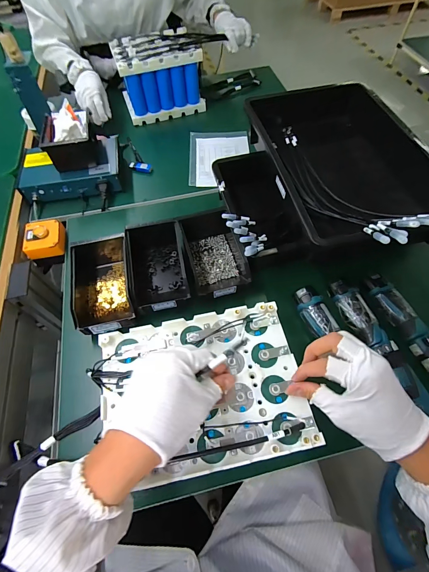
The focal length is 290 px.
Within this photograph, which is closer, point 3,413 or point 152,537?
point 3,413

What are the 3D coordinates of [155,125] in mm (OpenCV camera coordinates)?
(-183, -501, 895)

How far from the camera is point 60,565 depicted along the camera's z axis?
0.179m

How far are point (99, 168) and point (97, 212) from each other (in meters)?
0.104

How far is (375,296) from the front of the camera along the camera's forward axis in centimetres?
53.0

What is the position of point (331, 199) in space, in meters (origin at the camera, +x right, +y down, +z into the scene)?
(0.232, -0.172, 0.571)

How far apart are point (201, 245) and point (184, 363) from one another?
0.392 m

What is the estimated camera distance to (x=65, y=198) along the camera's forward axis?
0.698m

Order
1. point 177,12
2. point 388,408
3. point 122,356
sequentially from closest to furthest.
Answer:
1. point 388,408
2. point 122,356
3. point 177,12

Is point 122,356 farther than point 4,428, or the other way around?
point 4,428

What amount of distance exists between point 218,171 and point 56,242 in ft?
1.252

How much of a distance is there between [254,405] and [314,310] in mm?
245

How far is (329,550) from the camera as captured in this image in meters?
0.415

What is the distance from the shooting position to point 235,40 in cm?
84.7

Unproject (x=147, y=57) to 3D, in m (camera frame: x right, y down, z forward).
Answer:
(-0.182, -0.616, 0.776)

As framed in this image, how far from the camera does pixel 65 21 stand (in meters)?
0.802

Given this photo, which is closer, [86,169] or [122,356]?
[122,356]

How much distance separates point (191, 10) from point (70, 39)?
1.322 feet

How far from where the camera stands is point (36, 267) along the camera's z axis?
605 millimetres

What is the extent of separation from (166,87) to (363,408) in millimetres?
930

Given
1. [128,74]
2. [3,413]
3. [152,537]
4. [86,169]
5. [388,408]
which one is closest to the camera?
[388,408]

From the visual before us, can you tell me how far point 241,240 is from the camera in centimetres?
52.9

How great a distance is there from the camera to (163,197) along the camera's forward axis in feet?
2.347
